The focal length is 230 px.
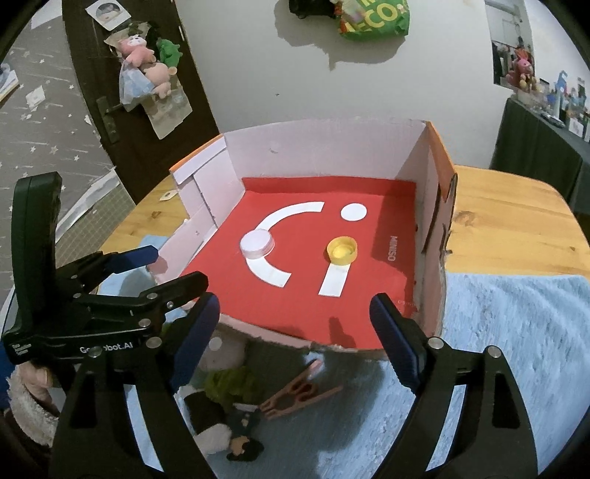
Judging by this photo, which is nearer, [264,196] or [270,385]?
[270,385]

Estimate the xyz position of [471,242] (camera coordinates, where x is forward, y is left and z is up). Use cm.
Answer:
(20.4, -20.6, -0.9)

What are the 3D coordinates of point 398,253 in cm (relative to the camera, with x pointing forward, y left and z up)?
(21.2, -10.7, -1.8)

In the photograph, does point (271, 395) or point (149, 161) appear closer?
point (271, 395)

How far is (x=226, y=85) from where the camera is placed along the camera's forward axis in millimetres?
1204

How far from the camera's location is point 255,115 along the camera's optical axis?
51.80 inches

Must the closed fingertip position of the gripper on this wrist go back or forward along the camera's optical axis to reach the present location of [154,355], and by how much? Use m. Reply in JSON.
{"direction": "back", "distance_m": 0.069}

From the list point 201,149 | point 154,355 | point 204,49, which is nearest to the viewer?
point 154,355

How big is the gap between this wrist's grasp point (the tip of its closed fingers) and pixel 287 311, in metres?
0.074

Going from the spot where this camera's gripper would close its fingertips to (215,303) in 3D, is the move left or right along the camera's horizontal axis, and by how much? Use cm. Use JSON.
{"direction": "left", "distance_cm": 4.1}

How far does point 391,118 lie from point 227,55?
54.11 inches

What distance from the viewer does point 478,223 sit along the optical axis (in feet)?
0.721

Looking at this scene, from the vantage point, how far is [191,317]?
3.42 inches

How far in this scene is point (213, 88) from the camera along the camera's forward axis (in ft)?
4.091

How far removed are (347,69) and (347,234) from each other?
109.8 cm

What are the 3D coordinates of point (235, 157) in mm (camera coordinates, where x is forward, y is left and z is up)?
(324, 88, 119)

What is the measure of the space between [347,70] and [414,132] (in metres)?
1.035

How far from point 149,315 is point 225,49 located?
4.991 ft

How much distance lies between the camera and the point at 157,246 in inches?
12.85

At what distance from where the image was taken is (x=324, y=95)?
1075mm

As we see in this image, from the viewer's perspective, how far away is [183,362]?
0.218 feet

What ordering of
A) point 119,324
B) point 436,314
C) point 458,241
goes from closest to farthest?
point 119,324 → point 436,314 → point 458,241

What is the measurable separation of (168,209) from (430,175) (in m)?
0.463

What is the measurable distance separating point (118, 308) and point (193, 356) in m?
0.061

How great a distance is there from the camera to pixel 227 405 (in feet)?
0.431

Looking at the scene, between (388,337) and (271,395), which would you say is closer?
(388,337)

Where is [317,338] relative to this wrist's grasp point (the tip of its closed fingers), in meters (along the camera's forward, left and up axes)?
(0.040, -0.018, -0.047)
